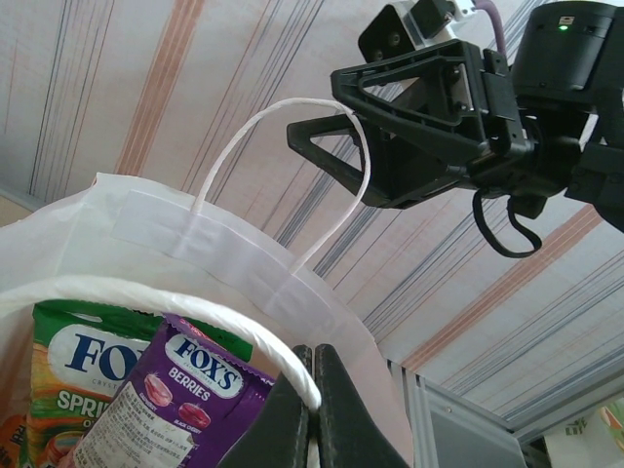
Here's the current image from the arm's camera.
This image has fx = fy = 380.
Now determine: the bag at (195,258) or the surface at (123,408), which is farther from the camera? bag at (195,258)
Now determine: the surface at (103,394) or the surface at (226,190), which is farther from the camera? surface at (226,190)
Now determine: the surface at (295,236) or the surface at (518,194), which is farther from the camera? surface at (295,236)
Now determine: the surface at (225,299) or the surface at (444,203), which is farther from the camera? surface at (444,203)
